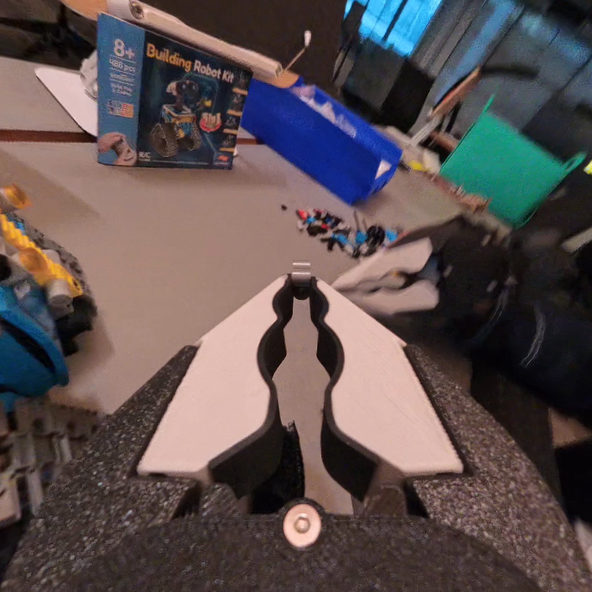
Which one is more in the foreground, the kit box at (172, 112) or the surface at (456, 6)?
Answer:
kit box at (172, 112)
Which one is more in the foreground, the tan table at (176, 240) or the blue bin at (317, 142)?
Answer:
tan table
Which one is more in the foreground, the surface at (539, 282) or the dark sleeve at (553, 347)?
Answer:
surface at (539, 282)
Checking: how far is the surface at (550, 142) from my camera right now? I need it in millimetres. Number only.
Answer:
4659
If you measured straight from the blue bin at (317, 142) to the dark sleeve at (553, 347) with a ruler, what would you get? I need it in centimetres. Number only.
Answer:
47.4
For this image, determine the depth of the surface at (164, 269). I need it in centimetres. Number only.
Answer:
29.4
